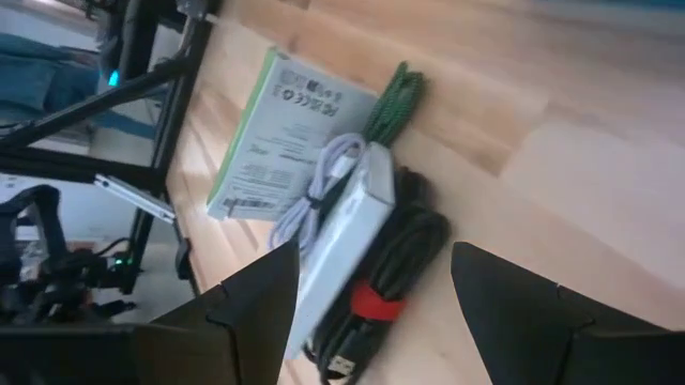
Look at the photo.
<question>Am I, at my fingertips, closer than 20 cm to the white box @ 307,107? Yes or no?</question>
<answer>Yes.</answer>
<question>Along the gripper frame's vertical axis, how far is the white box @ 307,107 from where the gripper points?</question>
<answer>3.0 cm up.</answer>
